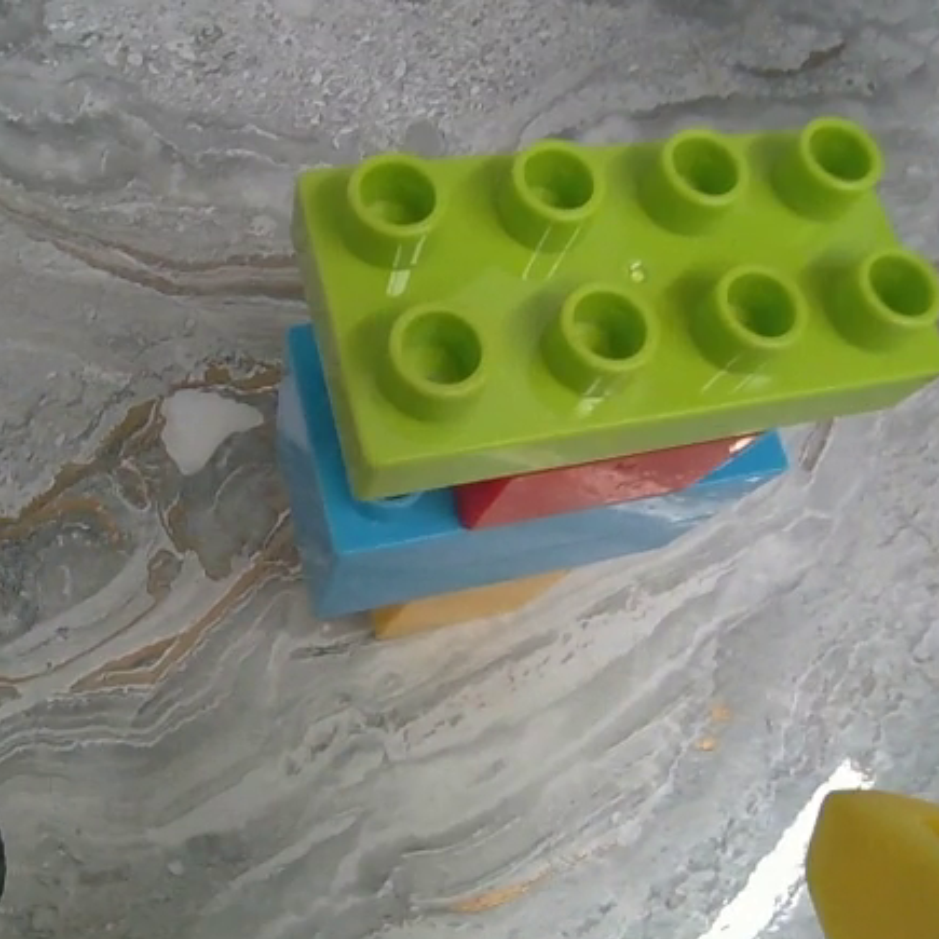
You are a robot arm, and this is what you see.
From the lime-green lego brick at pixel (555, 303), in which camera directions and by how much does the blue brick at pixel (372, 551) lie? Left/right, up/down, forward/back please. Roughly is fine. Left by 1 inch, down by 1 inch, forward by 1 inch.
With an aperture of 2 inches, is the gripper too narrow for the lime-green lego brick at pixel (555, 303)? Write 1 for yes and 0 for no. 0
